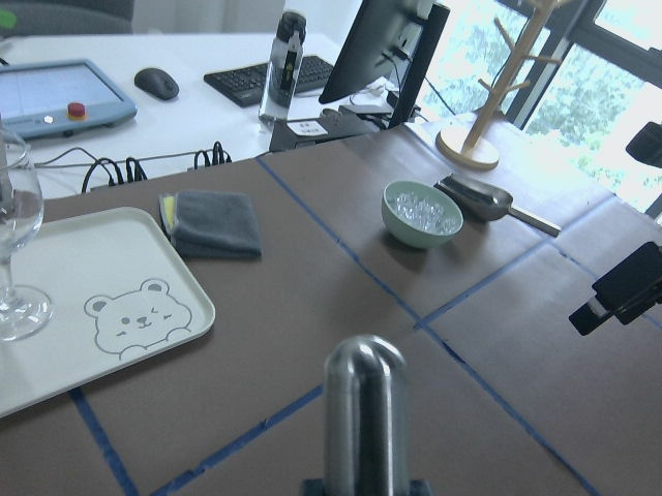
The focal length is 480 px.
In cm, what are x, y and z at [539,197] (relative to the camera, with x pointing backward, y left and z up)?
(-103.8, -44.8, 11.4)

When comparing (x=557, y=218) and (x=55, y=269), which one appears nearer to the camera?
(x=55, y=269)

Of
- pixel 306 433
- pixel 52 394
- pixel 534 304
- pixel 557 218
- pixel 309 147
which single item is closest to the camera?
pixel 52 394

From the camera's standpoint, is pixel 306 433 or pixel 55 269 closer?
pixel 306 433

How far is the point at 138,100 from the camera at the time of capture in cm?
105.0

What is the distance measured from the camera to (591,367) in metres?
0.69

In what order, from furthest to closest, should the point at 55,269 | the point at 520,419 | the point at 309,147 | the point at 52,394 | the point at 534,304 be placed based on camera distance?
the point at 309,147 > the point at 534,304 > the point at 520,419 > the point at 55,269 > the point at 52,394

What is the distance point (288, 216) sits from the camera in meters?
0.74

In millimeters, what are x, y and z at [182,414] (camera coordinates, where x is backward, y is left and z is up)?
(-466, 144, -159)

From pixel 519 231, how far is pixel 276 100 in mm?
596

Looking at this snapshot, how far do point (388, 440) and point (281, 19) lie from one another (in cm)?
104.0

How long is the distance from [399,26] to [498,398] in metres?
0.82

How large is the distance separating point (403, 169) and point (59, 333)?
0.67 metres

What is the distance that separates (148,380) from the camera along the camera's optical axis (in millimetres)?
481

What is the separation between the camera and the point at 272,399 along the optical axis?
50.6cm

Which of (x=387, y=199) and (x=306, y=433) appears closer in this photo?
(x=306, y=433)

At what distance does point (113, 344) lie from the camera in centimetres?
49.7

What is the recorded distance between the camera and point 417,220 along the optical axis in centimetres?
77.2

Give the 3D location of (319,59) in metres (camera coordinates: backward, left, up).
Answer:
(-1.480, 0.038, 0.590)

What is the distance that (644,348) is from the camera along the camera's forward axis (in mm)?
755

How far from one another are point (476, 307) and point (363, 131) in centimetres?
53.6

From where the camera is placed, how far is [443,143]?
1070 mm

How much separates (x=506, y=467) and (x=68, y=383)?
45.7 cm
